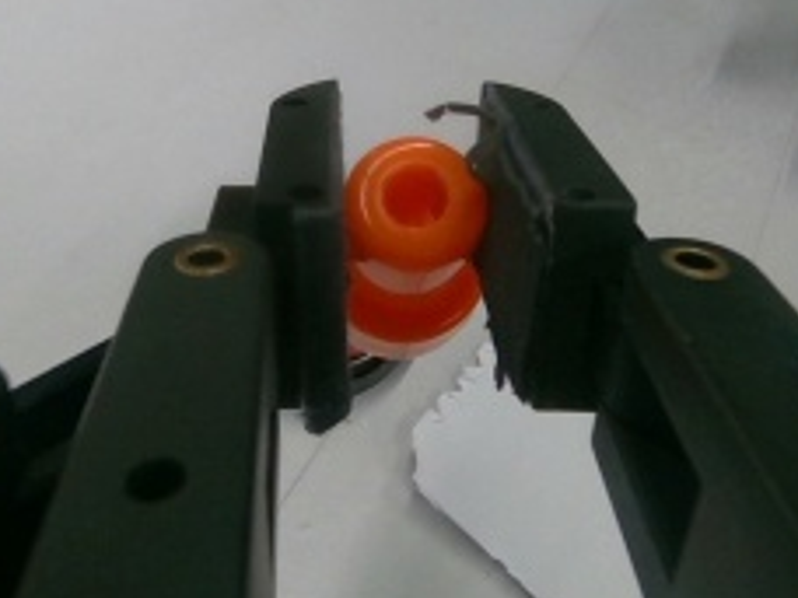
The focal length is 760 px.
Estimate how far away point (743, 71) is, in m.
0.335
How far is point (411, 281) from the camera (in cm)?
10.7
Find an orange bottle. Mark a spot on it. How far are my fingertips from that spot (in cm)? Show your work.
Where the fingertips would meet: at (390, 187), depth ~ 10.8 cm
Orange bottle: at (414, 194), depth ~ 10.7 cm
Ahead = object depth - fingertip depth = 10.7 - 10.8 = -0.1 cm
Right of the fingertips ~ 0.3 cm
Down from the fingertips ~ 0.1 cm
Distance = sqrt(ahead**2 + right**2 + down**2) = sqrt((-0.1)**2 + 0.3**2 + 0.1**2) = 0.3 cm
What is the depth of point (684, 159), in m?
0.295
